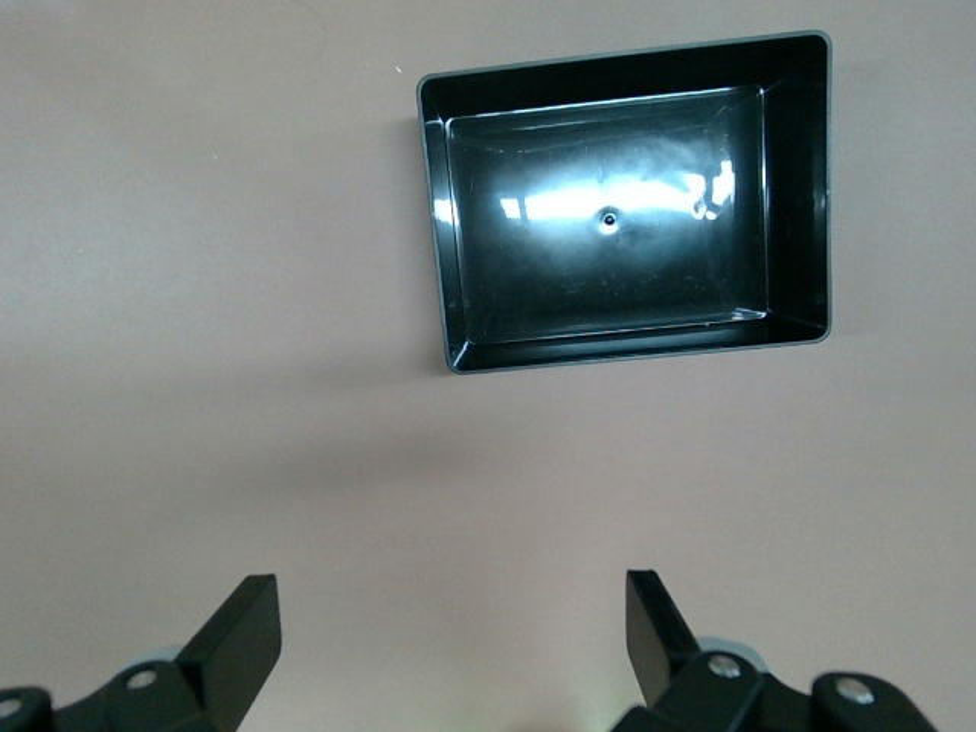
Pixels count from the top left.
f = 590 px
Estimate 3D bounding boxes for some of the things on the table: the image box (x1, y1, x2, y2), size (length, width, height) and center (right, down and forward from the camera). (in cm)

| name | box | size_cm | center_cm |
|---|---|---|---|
| black plastic tray | [418, 32, 830, 372] | [33.0, 25.4, 8.4] | [11.5, -13.3, 53.0] |

